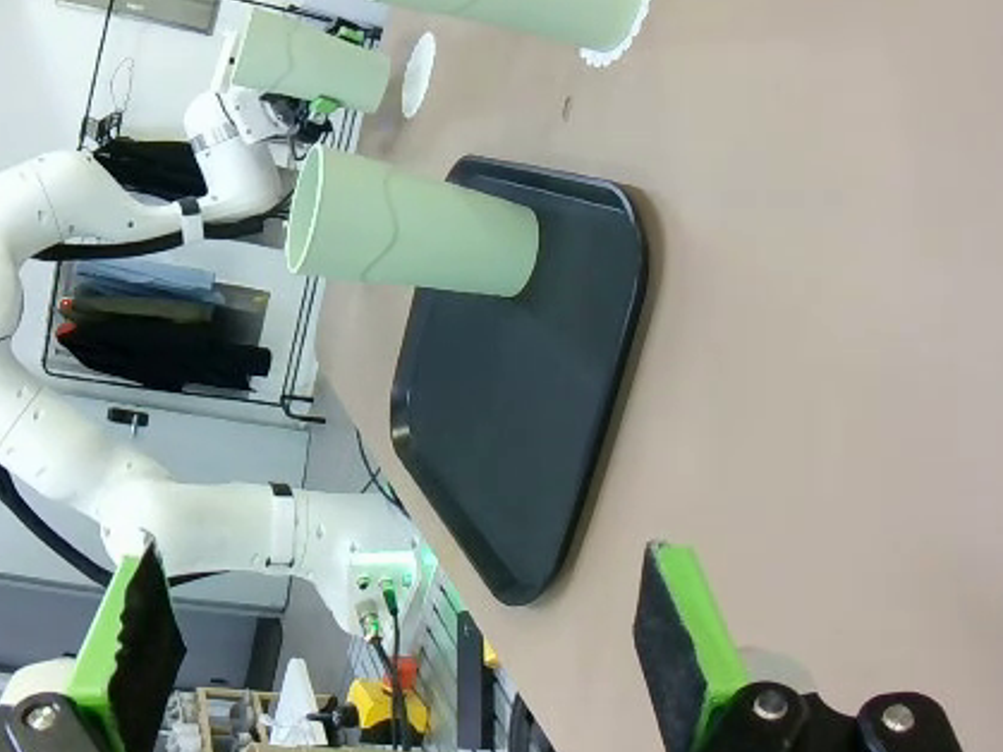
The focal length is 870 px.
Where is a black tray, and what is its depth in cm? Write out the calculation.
Position in the image: (503, 401)
Edge pixels: (462, 546), (562, 174)
Apparent size = √((562 - 462)² + (546 - 174)²) = 385 px
Actual size ≈ 26.3 cm
Distance from the camera = focal length × actual size / apparent size = 870 × 26.3 / 385 = 59.4 cm
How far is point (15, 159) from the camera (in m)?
3.89
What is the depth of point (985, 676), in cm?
21.9
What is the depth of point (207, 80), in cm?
404.0
